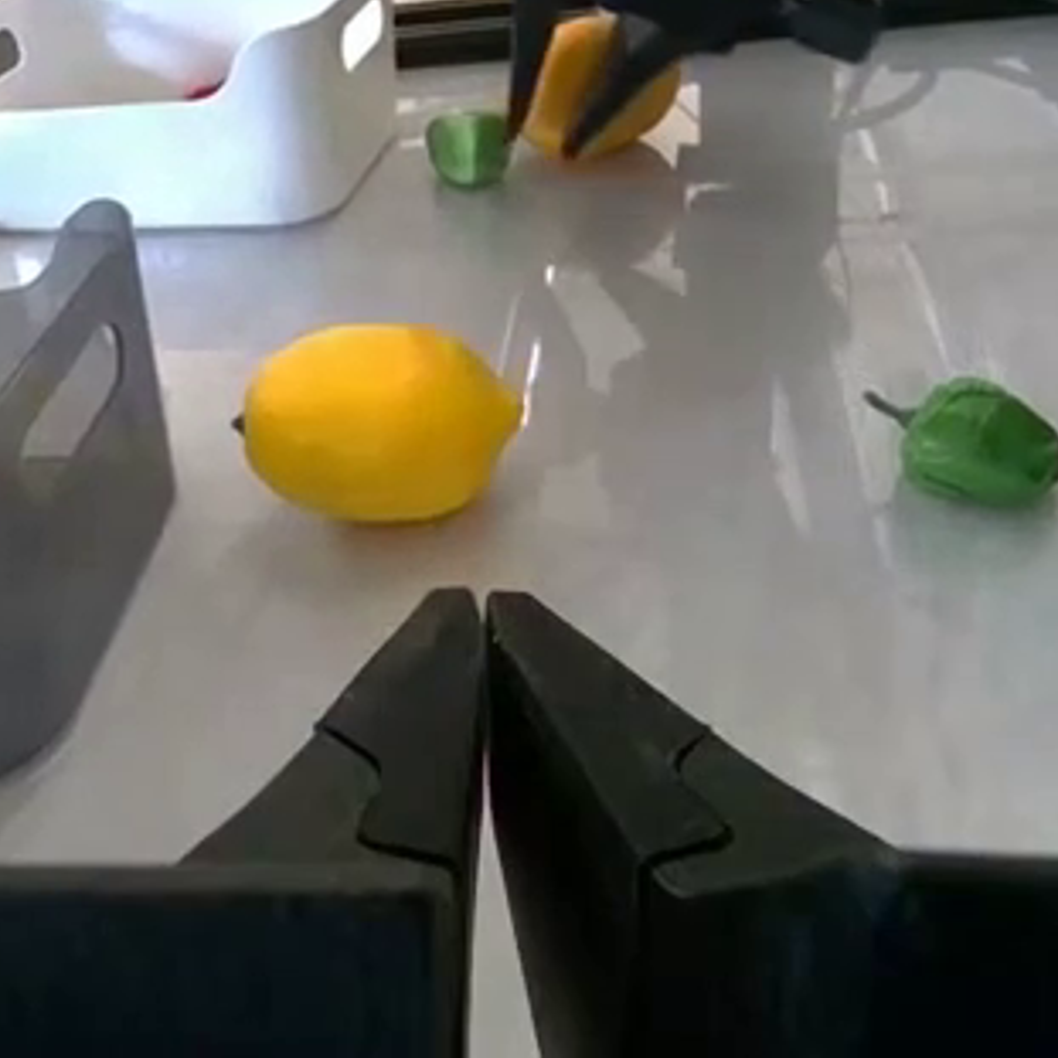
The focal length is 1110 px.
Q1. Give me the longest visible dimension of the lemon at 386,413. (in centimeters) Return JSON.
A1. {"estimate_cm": 7.0}

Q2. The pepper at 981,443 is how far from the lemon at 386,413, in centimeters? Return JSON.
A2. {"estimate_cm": 13.8}

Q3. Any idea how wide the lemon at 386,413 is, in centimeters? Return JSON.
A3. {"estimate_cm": 4.9}

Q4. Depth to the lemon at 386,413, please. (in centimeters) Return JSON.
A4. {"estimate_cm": 26.3}

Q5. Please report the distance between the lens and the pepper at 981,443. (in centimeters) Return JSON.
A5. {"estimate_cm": 25.4}

